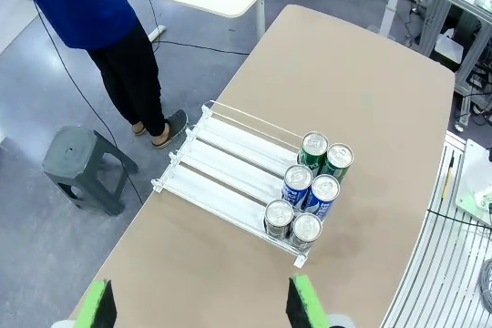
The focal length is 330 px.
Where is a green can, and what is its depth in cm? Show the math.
Location: (314, 143)
Edges: (300, 149), (323, 156)
Apparent size = sqrt((323 - 300)^2 + (156 - 149)^2) = 24 px
Physical size ≈ 4.5 cm
Depth = focal length * physical size / apparent size = 330 * 4.5 / 24 = 61.9 cm
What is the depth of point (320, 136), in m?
0.601
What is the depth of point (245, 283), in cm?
65.6
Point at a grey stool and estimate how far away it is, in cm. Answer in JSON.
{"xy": [71, 163], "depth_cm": 139.7}
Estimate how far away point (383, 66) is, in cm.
80.3
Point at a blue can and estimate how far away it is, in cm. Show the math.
Location: (324, 190)
Edges: (310, 189), (333, 201)
Apparent size = sqrt((333 - 310)^2 + (201 - 189)^2) = 26 px
Physical size ≈ 4.6 cm
Depth = focal length * physical size / apparent size = 330 * 4.6 / 26 = 58.4 cm
